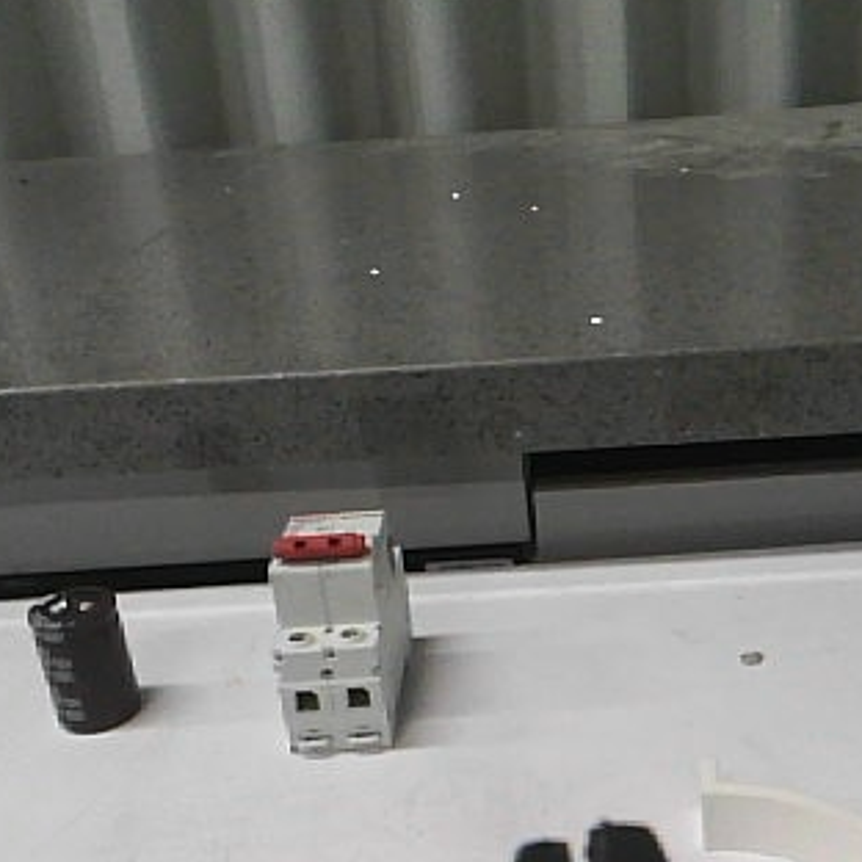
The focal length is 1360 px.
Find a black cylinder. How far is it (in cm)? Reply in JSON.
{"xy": [75, 625], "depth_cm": 47.7}
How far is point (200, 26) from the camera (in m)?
1.061
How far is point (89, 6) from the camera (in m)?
1.045
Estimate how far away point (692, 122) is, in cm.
101.8
